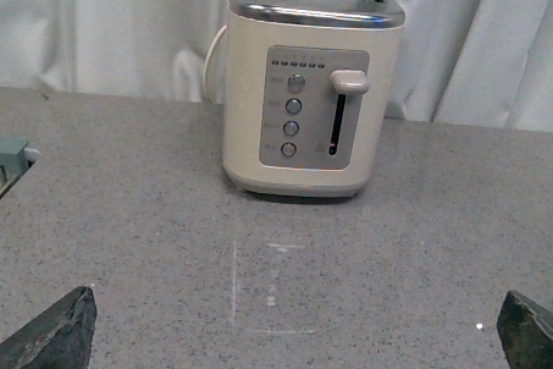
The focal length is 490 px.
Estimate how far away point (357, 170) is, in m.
0.47
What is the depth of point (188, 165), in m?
0.56
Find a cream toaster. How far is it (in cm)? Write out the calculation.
Position in the image: (314, 36)
Edge pixels: (226, 77), (387, 89)
Apparent size = sqrt((387 - 226)**2 + (89 - 77)**2) = 161 px
Physical size ~ 14.3 cm
Depth = focal length * physical size / apparent size = 490 * 14.3 / 161 = 43.5 cm
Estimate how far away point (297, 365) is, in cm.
32.6
